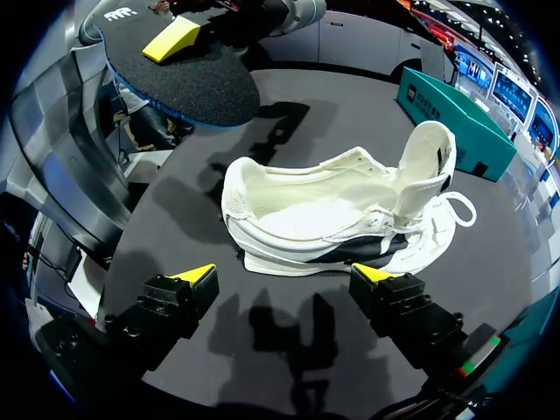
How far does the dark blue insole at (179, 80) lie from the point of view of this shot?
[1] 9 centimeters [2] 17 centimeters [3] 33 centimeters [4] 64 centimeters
[1] 9 centimeters
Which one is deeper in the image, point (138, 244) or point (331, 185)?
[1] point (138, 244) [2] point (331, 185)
[1] point (138, 244)
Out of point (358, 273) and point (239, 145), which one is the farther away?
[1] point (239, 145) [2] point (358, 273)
[1] point (239, 145)
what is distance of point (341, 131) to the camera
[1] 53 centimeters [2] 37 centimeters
[2] 37 centimeters
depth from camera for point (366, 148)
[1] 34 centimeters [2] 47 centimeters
[1] 34 centimeters
